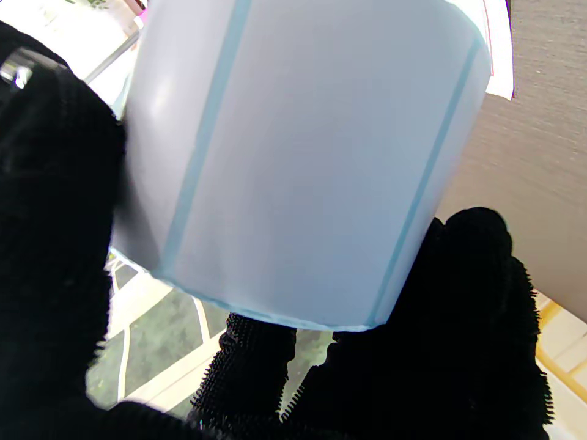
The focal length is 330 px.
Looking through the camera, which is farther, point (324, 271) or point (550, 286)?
point (550, 286)

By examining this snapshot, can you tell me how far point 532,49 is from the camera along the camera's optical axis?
7.76 inches

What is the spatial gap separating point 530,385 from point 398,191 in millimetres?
63

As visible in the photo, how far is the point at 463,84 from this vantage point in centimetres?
7.2

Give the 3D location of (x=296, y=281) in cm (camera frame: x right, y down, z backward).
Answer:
(0.1, 1.3, -7.1)

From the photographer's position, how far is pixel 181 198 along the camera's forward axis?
0.226 ft

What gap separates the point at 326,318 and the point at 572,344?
39.6cm

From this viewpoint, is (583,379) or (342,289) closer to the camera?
(342,289)

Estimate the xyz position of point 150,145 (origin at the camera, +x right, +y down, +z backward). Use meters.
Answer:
(-0.029, -0.015, -0.070)

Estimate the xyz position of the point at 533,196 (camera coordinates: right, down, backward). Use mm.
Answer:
(210, -21, -286)

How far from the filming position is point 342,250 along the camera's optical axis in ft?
0.236

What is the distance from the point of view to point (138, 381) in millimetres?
590

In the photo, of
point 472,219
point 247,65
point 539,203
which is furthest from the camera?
point 539,203

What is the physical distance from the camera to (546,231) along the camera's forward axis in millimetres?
301

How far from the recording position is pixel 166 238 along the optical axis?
71 mm

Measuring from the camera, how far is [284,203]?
68 millimetres

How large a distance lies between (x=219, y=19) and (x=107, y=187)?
0.038 m

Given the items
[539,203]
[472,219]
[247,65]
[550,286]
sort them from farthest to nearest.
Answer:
[550,286] > [539,203] > [472,219] > [247,65]

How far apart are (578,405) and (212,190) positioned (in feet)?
1.338

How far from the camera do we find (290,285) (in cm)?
7.1

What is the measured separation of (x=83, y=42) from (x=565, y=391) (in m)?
2.677

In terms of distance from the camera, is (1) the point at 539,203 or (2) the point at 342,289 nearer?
(2) the point at 342,289

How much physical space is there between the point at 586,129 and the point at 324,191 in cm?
22.3
